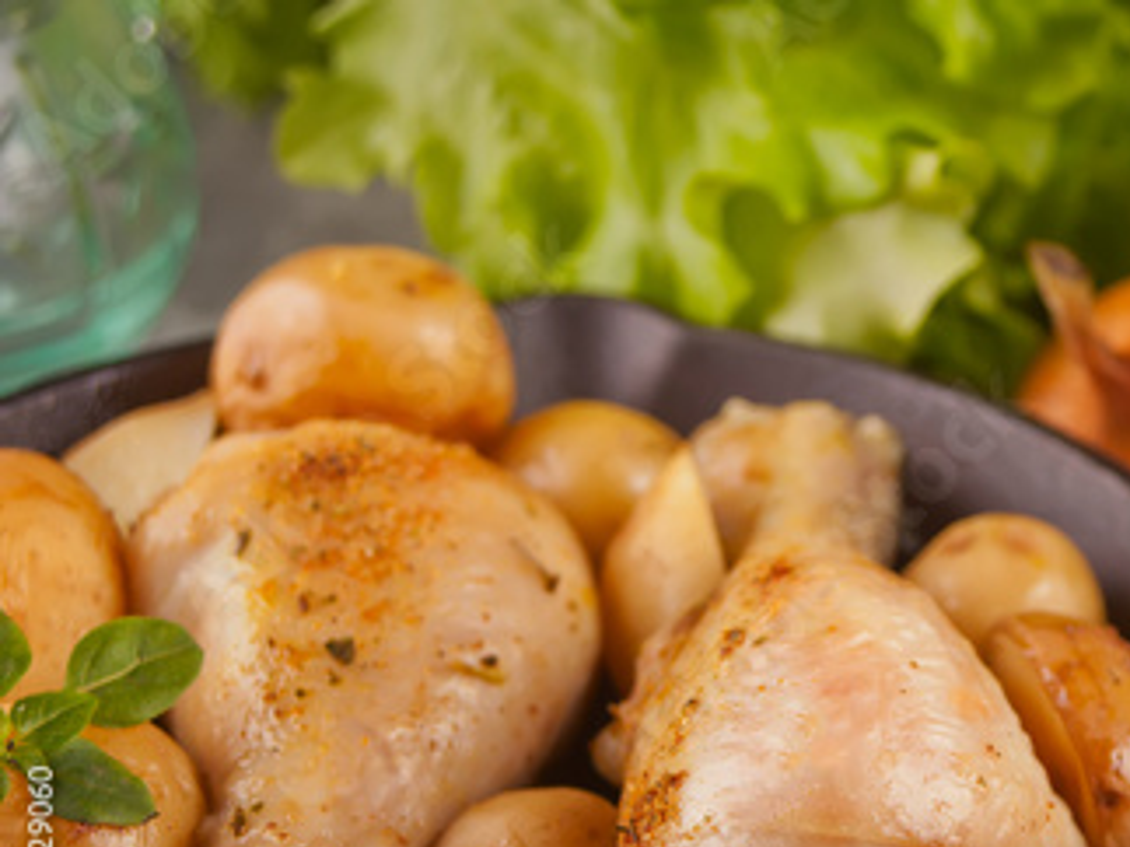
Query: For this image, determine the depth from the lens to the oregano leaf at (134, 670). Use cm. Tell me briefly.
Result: Depth: 41.4 cm.
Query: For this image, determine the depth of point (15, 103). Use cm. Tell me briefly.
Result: Depth: 63.1 cm.
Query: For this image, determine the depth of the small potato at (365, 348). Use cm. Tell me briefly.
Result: Depth: 49.3 cm.
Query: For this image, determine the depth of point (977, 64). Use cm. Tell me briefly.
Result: Depth: 59.0 cm.
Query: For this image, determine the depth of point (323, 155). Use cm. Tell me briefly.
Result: Depth: 63.0 cm.
